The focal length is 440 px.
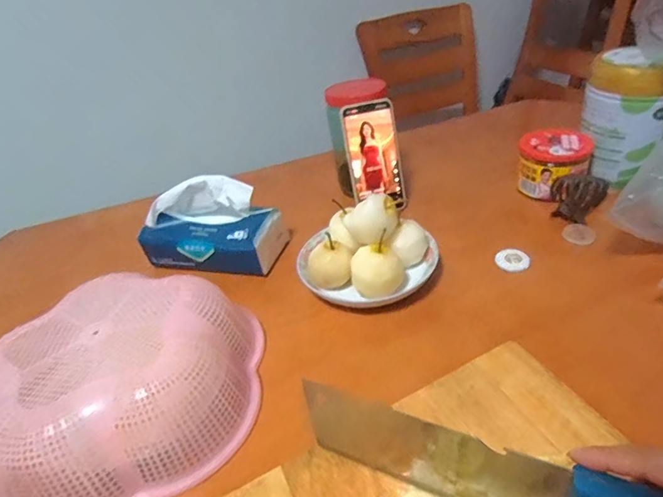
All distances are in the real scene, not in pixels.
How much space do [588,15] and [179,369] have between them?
174.3cm

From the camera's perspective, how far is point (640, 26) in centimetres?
50.9

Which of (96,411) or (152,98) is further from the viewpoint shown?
(152,98)

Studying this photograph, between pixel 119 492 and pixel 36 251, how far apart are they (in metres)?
0.49

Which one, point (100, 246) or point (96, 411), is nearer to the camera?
point (96, 411)

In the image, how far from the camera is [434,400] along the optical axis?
38.3 centimetres

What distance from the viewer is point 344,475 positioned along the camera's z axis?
1.124 ft

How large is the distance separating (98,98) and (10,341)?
3.791 feet

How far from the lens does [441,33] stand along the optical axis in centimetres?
140.2

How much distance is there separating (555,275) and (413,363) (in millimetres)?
215

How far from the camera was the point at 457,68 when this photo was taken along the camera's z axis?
1.44 m

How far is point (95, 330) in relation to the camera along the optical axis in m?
0.42

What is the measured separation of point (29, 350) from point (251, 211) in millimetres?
284

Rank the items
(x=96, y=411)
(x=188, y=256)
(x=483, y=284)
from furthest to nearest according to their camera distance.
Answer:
(x=188, y=256) > (x=483, y=284) > (x=96, y=411)

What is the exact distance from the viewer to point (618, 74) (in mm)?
556

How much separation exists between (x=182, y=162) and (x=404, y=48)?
32.05 inches

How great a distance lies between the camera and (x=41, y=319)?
1.446 feet

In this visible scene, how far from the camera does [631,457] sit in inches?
8.83

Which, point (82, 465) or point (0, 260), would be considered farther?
point (0, 260)

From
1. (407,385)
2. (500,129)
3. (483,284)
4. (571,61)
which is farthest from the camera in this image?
(571,61)

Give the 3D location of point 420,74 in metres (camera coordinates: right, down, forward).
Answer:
(0.296, -0.568, 1.436)

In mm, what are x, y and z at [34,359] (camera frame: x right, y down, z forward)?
(-250, 95, 399)

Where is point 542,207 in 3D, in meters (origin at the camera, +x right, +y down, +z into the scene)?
(0.307, -0.060, 0.623)
